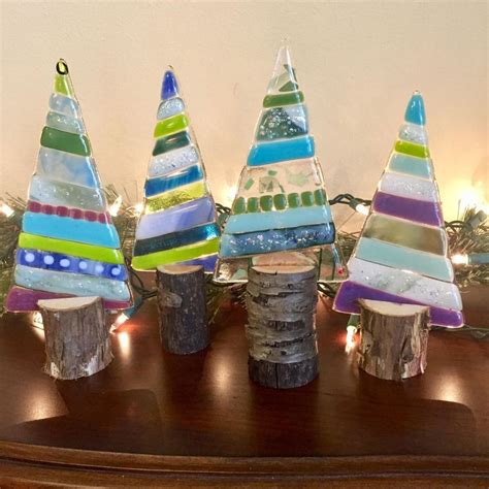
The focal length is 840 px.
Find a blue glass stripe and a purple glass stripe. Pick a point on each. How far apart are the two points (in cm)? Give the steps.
Blue glass stripe: at (275, 240), depth ≈ 58.0 cm
Purple glass stripe: at (376, 294), depth ≈ 59.7 cm
Difference in the image plane ≈ 8.1 cm
Depth difference = 59.7 - 58.0 = 1.7 cm
Straight-line distance = sqrt(difference in the image plane^2 + depth difference^2) = sqrt(8.1^2 + 1.7^2) = 8.3 cm
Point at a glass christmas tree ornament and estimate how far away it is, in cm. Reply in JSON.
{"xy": [66, 217], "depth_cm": 60.6}
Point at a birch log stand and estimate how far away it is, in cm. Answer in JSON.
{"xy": [282, 325], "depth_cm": 55.8}
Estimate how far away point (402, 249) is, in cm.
58.9
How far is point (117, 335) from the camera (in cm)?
65.6
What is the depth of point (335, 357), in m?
0.610
